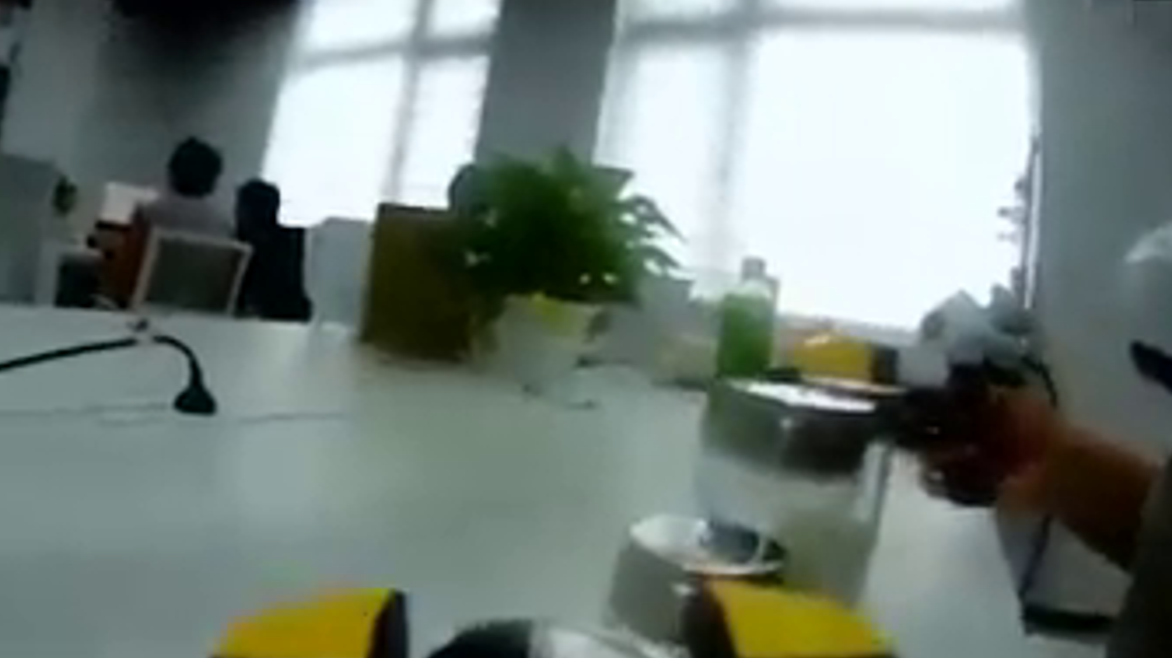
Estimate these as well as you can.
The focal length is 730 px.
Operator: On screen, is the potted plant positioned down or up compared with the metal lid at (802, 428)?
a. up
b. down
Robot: a
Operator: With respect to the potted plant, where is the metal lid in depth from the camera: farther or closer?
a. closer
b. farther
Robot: a
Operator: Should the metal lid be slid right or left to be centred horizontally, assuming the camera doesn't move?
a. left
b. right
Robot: a
